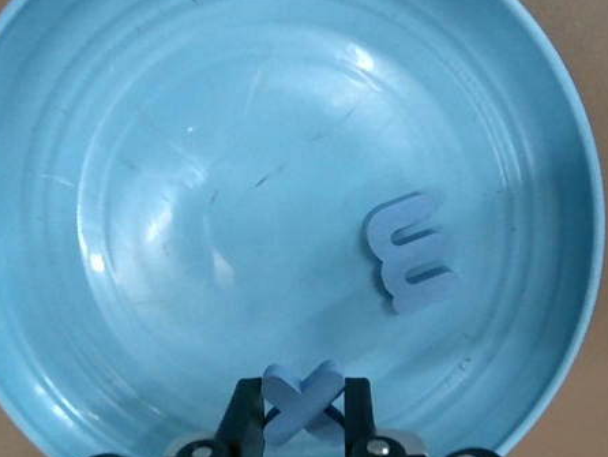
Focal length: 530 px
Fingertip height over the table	3.0 cm.
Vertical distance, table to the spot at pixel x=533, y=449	0.0 cm.
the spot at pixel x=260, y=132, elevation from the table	0.0 cm.
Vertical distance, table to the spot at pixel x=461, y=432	2.3 cm.
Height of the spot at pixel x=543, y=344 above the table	2.4 cm.
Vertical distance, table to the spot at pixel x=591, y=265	2.9 cm.
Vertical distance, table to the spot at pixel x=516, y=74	1.9 cm.
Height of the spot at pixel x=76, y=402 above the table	1.6 cm.
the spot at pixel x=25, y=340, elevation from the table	1.6 cm.
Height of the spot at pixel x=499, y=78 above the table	1.5 cm.
